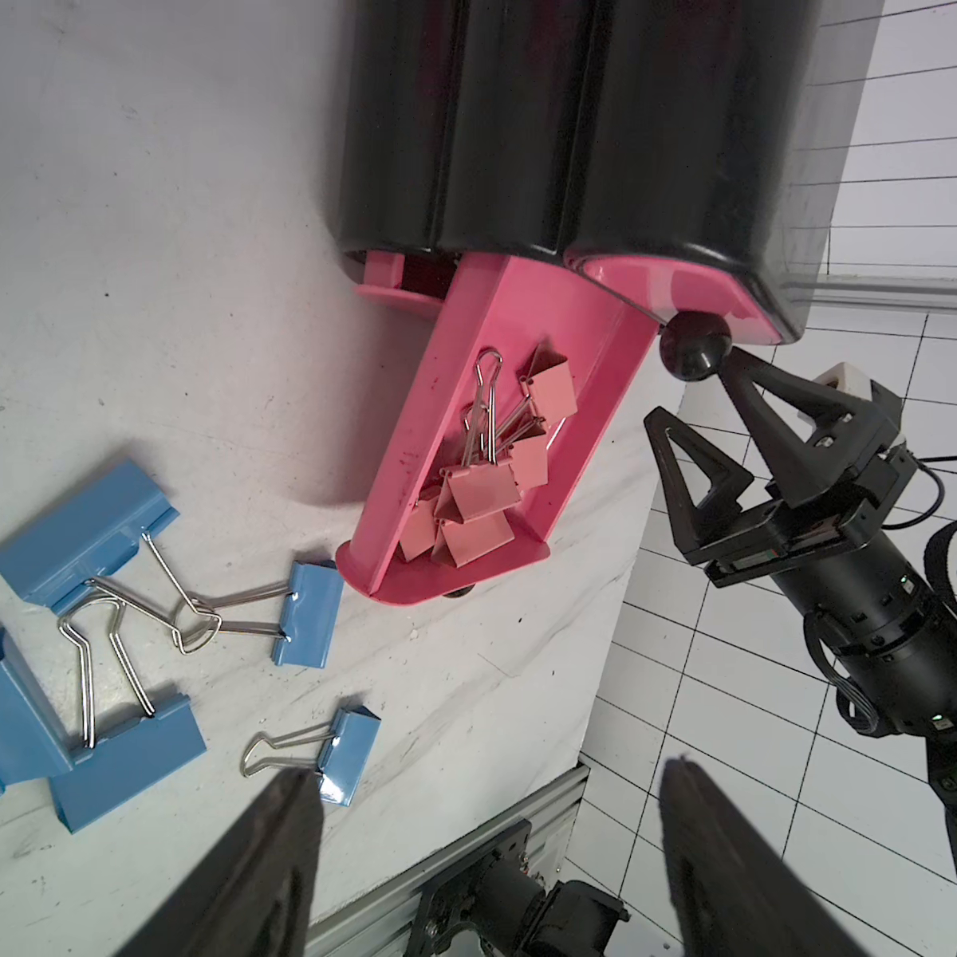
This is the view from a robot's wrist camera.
For the fingers to line up with the boxy blue clip at [78, 543], the hand should shift 13.5 cm left.
The approach-axis offset between the TCP and the boxy blue clip at [78, 543] is 9.4 cm.
